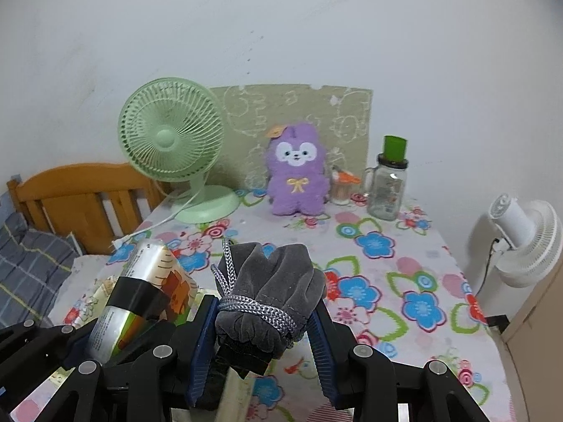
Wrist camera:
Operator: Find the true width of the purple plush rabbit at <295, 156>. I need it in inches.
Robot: Close to 4.9 in.
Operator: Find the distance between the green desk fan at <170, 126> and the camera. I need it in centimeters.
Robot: It's 40.8 cm away.
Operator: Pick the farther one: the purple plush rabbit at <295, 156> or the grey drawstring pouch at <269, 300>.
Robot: The purple plush rabbit, it's more distant.
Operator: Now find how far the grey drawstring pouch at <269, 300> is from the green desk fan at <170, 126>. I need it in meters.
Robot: It's about 0.413 m.
